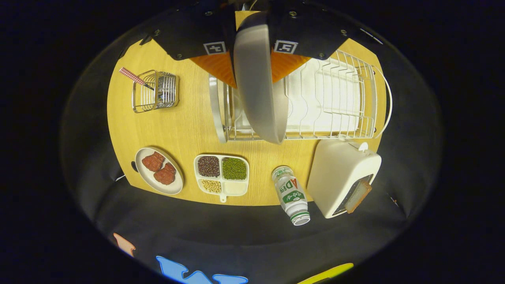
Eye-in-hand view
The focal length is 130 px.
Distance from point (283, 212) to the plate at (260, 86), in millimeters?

503

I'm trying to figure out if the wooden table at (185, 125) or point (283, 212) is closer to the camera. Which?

wooden table at (185, 125)

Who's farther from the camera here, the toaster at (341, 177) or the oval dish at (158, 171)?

oval dish

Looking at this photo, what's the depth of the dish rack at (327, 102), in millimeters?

286

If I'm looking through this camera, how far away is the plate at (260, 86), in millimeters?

84

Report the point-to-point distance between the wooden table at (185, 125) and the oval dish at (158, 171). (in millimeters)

222

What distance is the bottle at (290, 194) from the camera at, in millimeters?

234

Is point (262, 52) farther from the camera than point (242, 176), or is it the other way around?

point (242, 176)

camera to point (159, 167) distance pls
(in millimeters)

338

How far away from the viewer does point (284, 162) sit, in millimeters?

352

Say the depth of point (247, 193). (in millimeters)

397

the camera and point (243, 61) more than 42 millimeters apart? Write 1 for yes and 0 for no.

1

